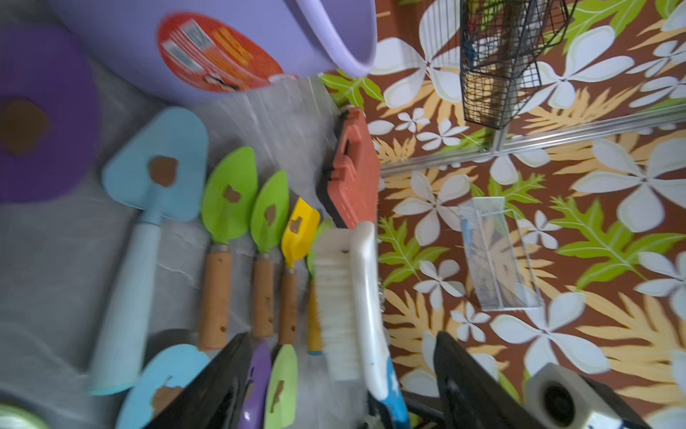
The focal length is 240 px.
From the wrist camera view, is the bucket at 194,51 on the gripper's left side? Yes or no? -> Yes.
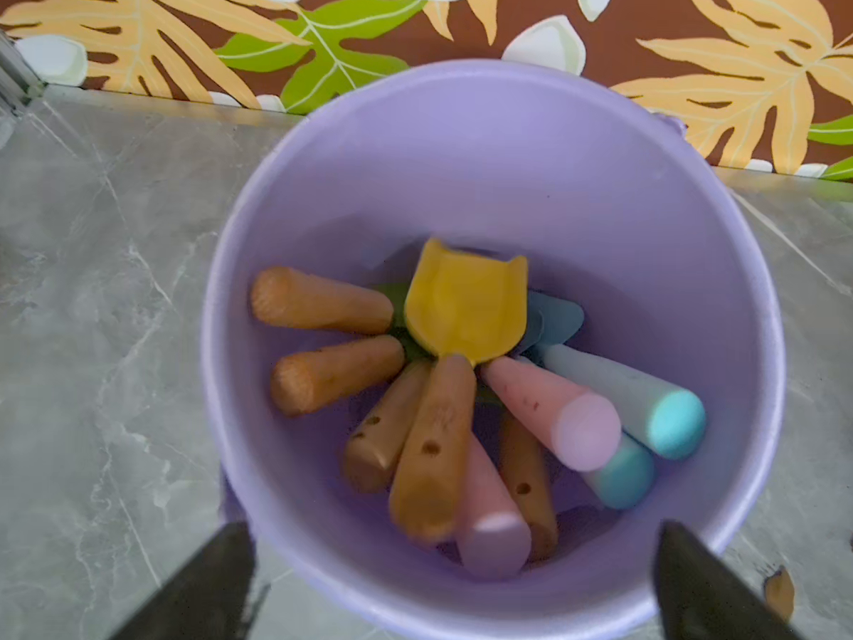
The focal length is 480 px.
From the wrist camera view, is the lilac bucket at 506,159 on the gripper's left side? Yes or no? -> No.
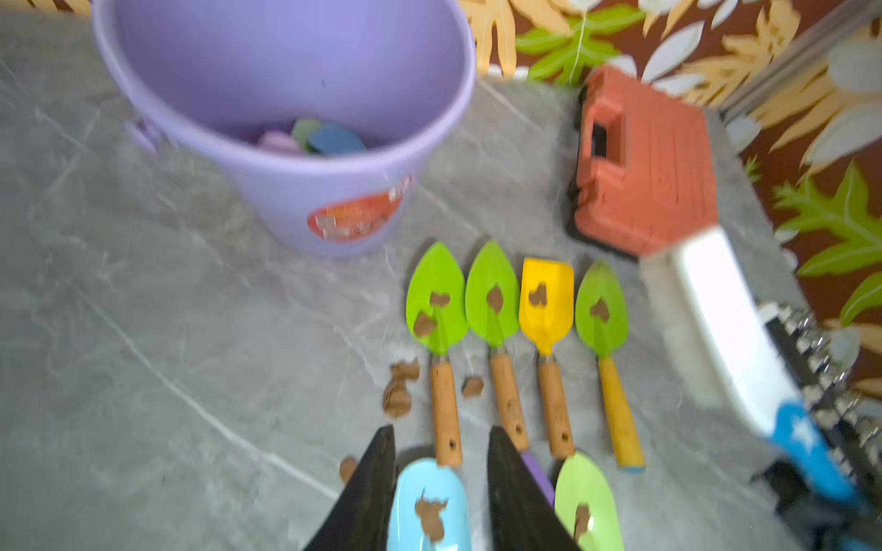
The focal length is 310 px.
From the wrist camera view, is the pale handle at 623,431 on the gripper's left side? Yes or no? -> No.
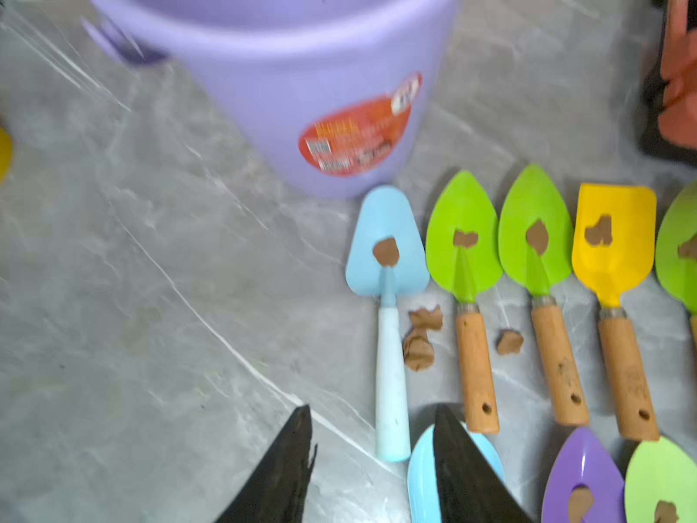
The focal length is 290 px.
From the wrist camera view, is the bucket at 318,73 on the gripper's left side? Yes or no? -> Yes.
